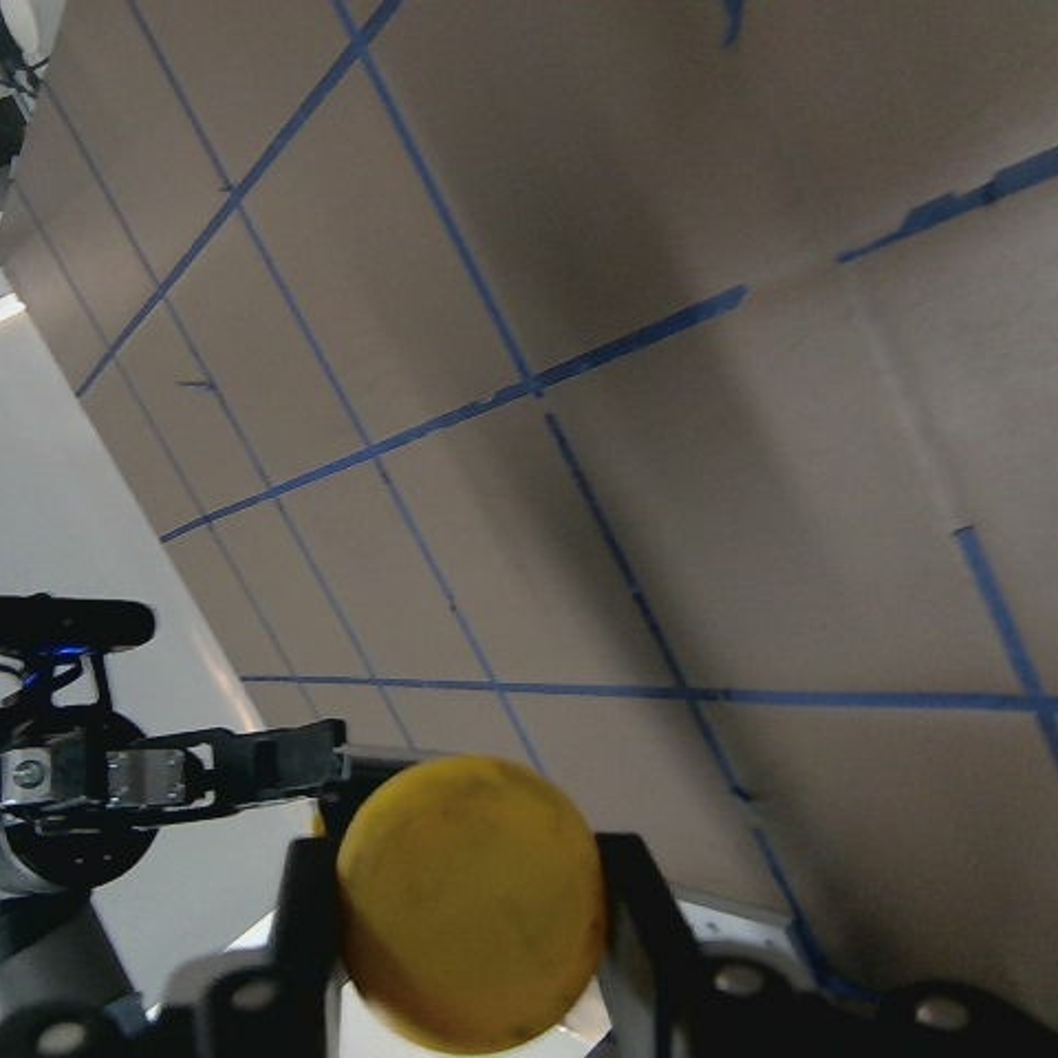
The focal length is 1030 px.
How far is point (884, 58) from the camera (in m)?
0.40
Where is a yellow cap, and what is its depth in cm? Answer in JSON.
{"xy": [472, 900], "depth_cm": 13.6}
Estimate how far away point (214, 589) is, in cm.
140.7
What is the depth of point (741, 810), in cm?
72.3
